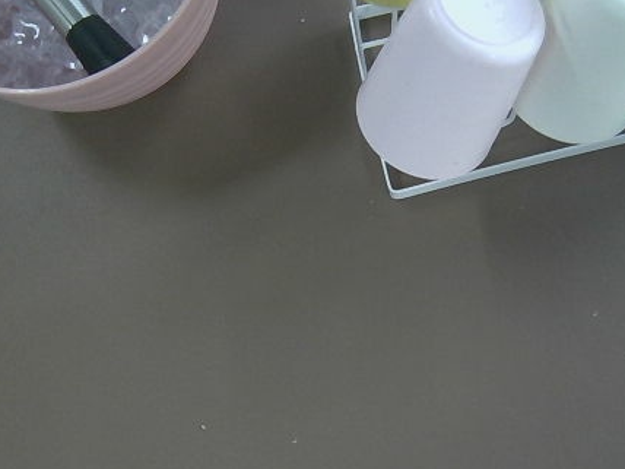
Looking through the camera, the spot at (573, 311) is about 39.9 centimetres away.
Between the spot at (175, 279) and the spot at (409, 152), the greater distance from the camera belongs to the spot at (175, 279).
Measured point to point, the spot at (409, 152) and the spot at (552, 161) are 14.1 centimetres apart.
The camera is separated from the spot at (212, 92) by 47.1 centimetres.
